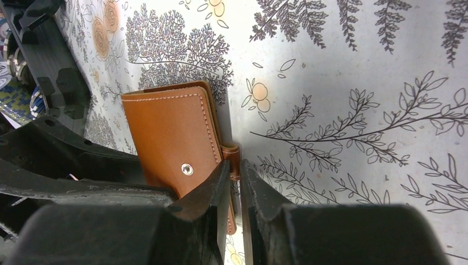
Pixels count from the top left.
* **end effector tip to the card holder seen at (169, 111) distance:** 5 cm
